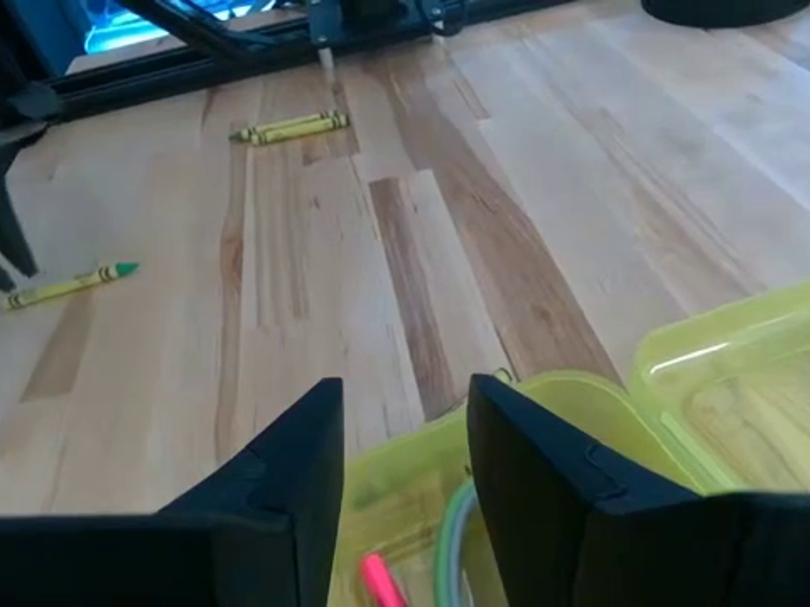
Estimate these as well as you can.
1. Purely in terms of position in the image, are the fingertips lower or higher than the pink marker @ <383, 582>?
higher
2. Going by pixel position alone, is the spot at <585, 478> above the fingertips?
no
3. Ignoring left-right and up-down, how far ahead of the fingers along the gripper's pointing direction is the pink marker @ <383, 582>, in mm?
50 millimetres
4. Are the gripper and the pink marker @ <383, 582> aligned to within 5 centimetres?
no
